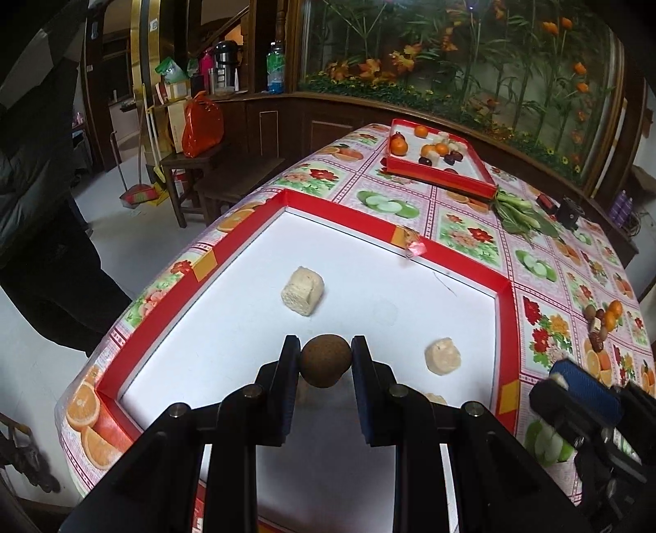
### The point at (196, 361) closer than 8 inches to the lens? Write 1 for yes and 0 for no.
1

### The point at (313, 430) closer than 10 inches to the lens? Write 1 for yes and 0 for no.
1

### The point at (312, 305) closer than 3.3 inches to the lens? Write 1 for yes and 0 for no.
0

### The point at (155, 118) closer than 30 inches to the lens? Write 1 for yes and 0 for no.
0

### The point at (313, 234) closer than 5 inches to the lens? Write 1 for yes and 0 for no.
0

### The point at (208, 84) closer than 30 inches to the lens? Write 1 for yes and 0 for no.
0

